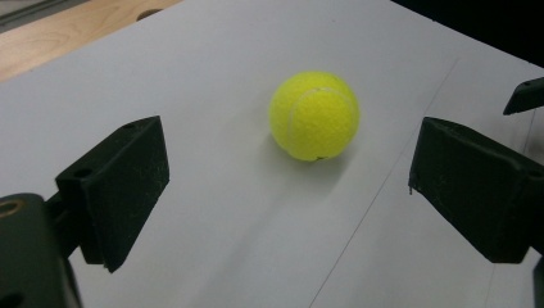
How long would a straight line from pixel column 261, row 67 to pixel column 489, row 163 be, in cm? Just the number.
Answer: 24.3
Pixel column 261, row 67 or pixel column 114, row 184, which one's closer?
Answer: pixel column 114, row 184
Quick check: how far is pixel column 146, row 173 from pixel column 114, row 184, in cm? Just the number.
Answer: 1.5
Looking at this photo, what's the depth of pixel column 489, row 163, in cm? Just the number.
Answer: 6.8
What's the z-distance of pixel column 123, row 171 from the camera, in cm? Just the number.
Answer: 7.2
